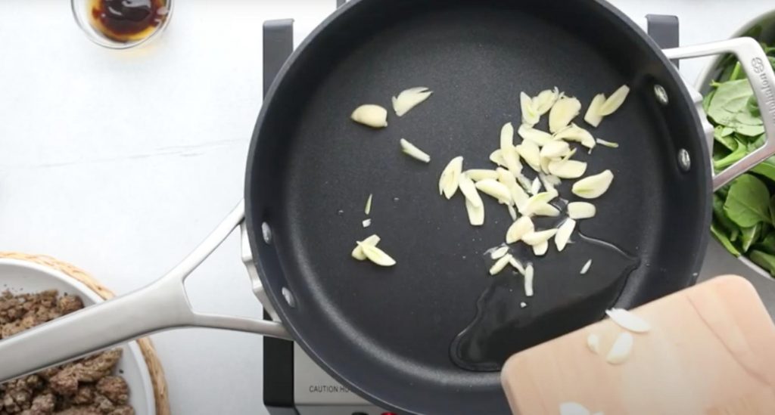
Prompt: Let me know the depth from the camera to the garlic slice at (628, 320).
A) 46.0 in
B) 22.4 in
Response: B

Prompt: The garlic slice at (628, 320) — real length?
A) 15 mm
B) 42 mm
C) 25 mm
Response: C

